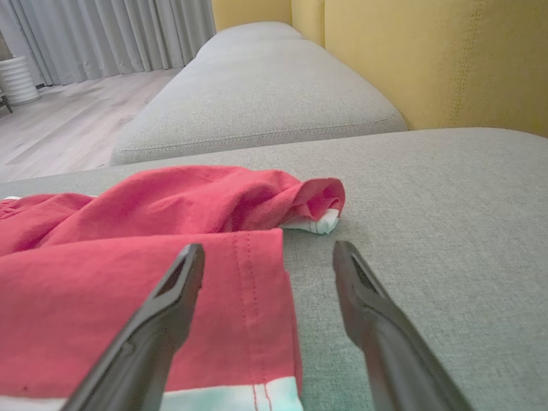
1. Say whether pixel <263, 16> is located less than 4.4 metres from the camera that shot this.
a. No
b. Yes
b
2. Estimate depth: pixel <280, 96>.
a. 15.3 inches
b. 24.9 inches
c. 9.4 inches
b
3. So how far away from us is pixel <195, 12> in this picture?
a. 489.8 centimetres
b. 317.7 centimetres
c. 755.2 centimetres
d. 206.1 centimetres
b
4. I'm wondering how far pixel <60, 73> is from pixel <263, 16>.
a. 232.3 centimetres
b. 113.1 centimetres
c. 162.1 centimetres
a
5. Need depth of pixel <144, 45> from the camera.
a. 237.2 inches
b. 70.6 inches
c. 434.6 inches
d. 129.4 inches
d
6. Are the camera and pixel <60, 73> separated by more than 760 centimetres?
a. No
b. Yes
a
